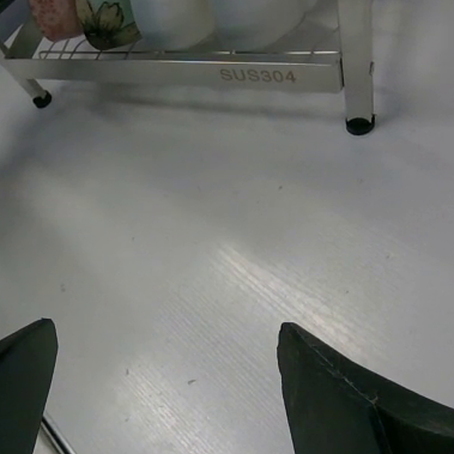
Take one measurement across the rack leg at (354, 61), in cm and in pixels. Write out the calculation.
Physical size ≈ 2.1 cm
Endpoints: (342, 61), (373, 61)
Size in the image = 373 - 342 = 31 px
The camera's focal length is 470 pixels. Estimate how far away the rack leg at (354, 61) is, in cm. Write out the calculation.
Depth = focal length × physical size / size in the image = 470 × 2.1 / 31 = 31.8 cm
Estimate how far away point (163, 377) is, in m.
0.380
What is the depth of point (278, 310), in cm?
36.4
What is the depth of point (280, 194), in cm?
40.2
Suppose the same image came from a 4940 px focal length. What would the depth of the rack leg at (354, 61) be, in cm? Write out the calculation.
Depth = focal length × physical size / size in the image = 4940 × 2.1 / 31 = 334.6 cm
